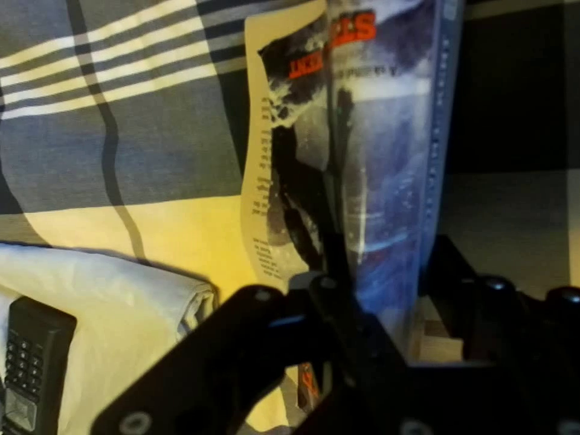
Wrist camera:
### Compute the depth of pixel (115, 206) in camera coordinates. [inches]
10.5 inches.

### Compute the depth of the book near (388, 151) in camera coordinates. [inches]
4.9 inches.

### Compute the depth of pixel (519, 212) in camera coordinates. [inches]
7.2 inches.

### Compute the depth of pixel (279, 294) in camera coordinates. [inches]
4.8 inches.

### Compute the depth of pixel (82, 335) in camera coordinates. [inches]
13.7 inches.

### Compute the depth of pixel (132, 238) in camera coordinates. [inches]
10.7 inches.

